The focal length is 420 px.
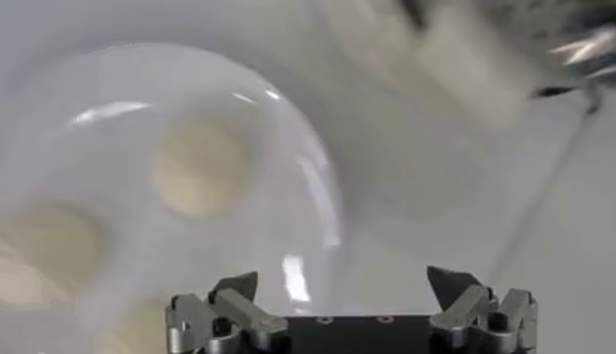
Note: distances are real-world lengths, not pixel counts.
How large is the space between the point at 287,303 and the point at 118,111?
23.6cm

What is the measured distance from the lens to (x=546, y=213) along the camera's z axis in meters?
0.52

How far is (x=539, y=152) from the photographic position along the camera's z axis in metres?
0.51

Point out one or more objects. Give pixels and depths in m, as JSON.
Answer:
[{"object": "plate", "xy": [299, 144], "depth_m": 0.390}]

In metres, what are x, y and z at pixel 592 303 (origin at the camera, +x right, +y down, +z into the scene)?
(0.398, 0.177, 0.561)

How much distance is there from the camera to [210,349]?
0.14 meters

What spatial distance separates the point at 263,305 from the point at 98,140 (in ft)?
0.70

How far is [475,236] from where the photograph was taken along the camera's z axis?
0.49m

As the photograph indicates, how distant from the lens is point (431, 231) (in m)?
0.47

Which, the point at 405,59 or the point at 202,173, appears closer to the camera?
the point at 405,59

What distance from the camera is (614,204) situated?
55.3cm

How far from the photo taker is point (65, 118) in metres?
0.34

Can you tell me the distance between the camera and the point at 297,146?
39.0cm

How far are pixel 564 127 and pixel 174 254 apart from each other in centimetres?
48.2

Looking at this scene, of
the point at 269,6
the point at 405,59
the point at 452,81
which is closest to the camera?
the point at 452,81

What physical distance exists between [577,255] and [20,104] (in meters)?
0.64

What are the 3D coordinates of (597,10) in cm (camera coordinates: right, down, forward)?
(23.3, -13.4, 32.5)

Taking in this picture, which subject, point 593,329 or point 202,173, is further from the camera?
point 593,329
